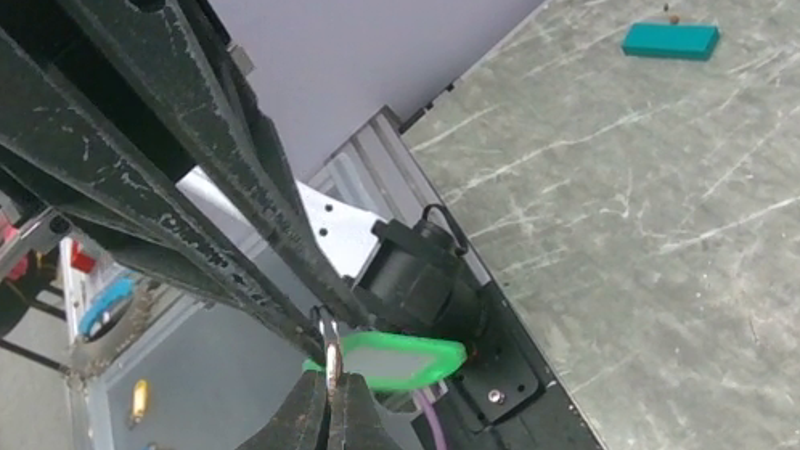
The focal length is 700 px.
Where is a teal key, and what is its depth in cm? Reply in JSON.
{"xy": [670, 39], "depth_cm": 59.1}
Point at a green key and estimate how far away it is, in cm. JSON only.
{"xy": [397, 357], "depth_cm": 17.3}
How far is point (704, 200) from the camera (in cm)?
53.2
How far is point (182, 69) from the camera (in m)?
0.138
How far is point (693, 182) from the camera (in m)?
0.542
